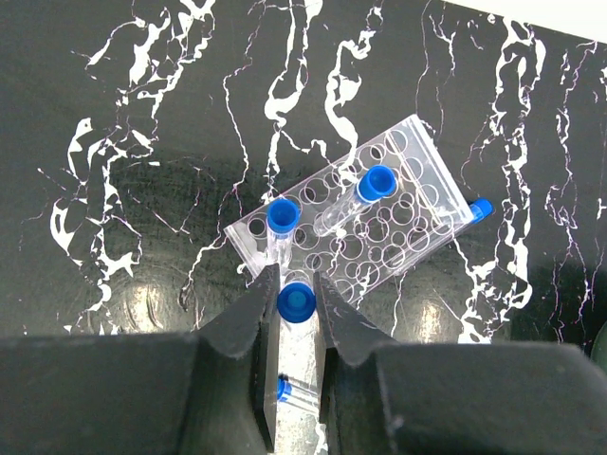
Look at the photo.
In terms of depth, which comes first from the camera: the blue-capped tube at pixel (376, 185) or the blue cap at pixel (296, 299)?
the blue cap

How long would a straight line from the blue-capped tube at pixel (376, 185) to the blue cap at pixel (296, 299) be?
2.5 in

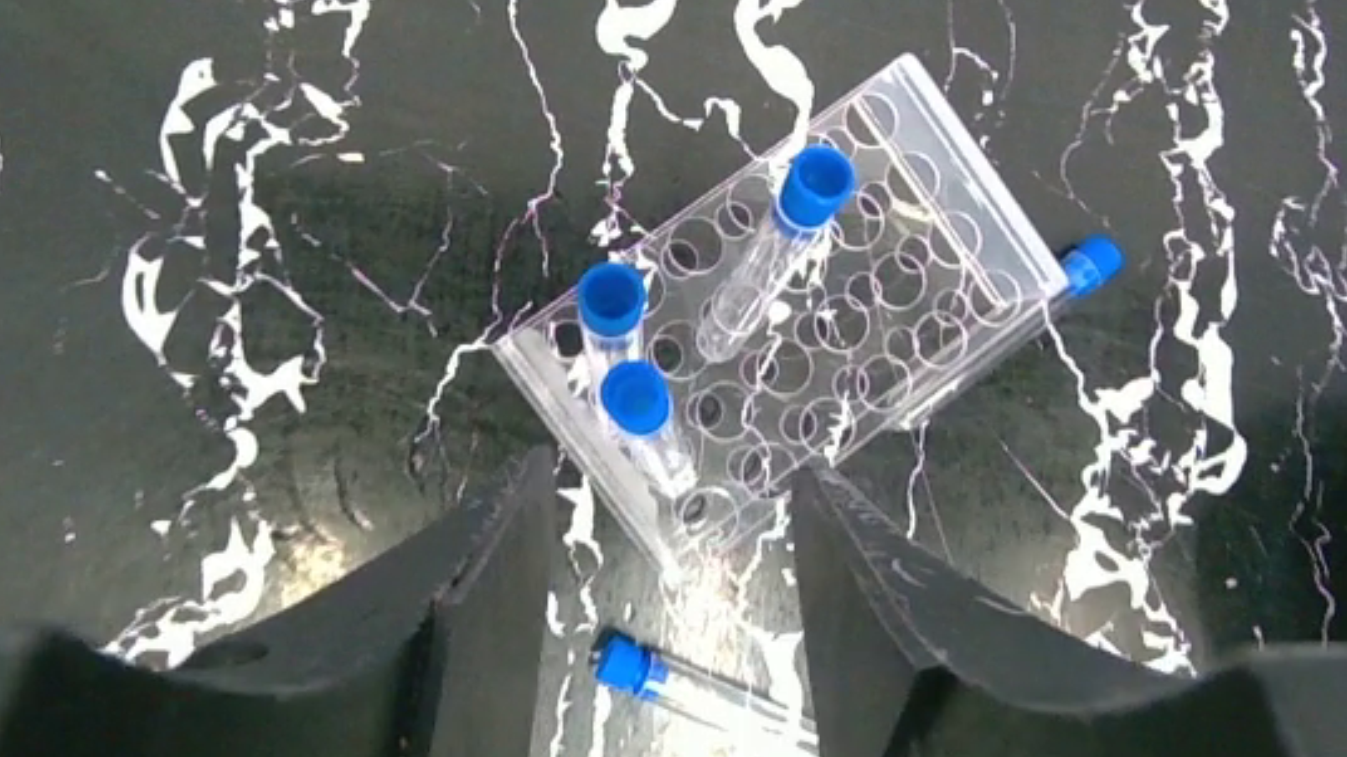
How long would a straight line from the blue cap at pixel (606, 287) to the blue-capped tube at pixel (820, 179) be?
1.9 in

